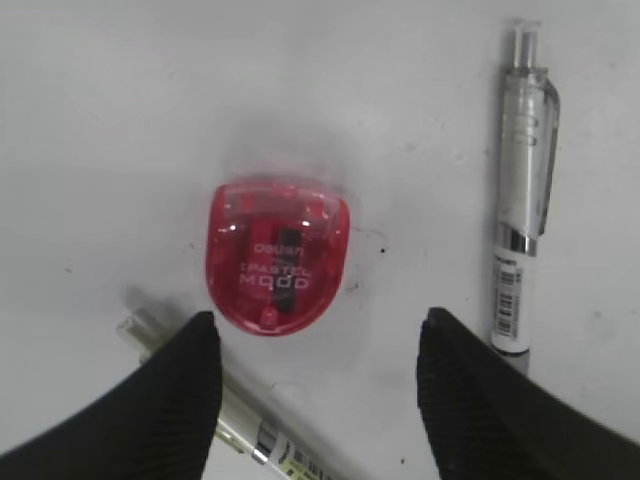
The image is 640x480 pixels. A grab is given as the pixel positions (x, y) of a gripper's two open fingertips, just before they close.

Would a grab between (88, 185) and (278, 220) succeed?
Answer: No

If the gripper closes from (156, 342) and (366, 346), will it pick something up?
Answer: No

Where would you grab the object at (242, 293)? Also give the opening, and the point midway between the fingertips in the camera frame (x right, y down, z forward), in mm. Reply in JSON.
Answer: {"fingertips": [[166, 229], [373, 267]], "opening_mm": 59, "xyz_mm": [-14, 8, 138]}

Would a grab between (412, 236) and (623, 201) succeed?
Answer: Yes

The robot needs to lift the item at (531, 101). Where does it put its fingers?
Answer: [[427, 236], [603, 217]]

